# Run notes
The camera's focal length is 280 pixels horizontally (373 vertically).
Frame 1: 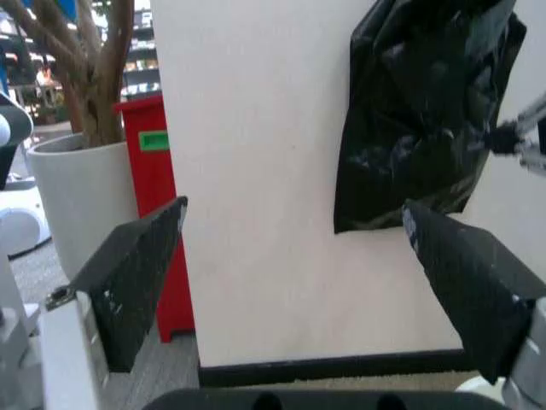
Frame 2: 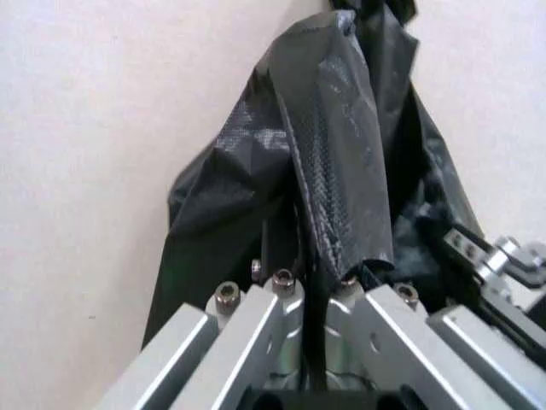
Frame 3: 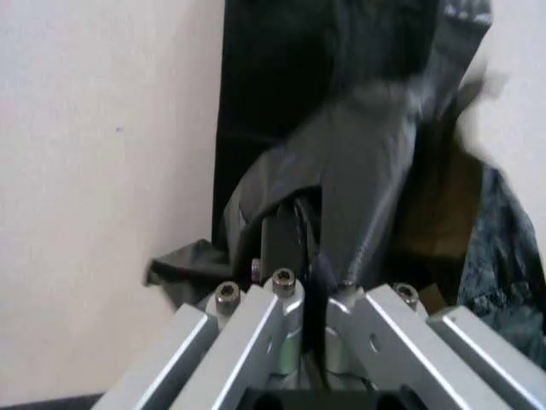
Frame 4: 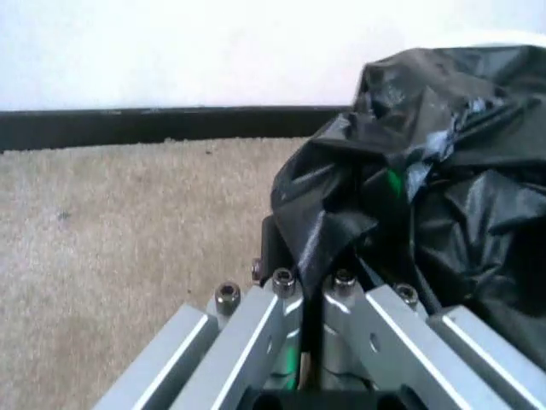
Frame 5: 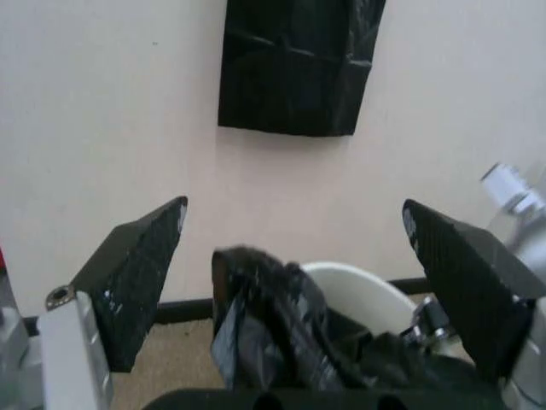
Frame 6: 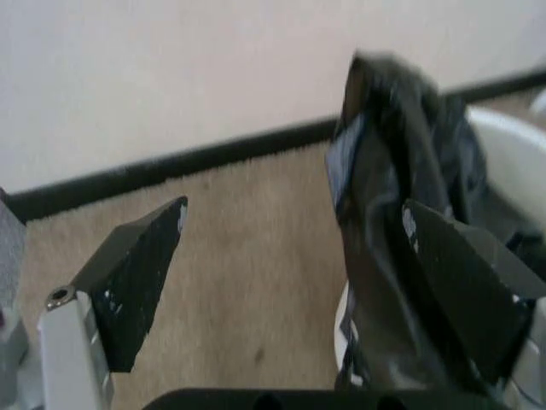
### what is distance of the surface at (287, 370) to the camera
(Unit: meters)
0.438m

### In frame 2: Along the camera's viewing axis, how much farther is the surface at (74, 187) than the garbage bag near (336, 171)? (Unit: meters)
0.144m

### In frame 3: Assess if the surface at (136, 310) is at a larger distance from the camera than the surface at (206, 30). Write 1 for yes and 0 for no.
1

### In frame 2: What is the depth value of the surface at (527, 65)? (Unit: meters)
0.262m

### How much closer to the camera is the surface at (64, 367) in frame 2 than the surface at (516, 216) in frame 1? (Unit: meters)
0.305m

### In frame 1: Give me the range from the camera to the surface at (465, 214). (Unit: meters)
0.649m

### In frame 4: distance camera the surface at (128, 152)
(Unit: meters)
0.487m

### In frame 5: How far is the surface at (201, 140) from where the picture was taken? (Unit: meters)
0.541m

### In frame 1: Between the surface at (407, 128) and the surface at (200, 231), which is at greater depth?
The surface at (200, 231)

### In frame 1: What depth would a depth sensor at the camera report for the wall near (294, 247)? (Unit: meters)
0.675m

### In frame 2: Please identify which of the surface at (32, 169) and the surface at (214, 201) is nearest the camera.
The surface at (214, 201)

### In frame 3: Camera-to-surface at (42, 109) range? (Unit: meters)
0.284m

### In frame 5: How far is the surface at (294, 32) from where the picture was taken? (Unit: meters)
0.471m

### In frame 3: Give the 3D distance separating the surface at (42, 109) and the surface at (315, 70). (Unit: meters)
0.280m

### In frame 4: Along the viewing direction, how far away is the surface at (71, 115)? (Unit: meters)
0.455m

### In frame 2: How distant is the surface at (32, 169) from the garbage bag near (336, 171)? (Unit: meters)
0.271m

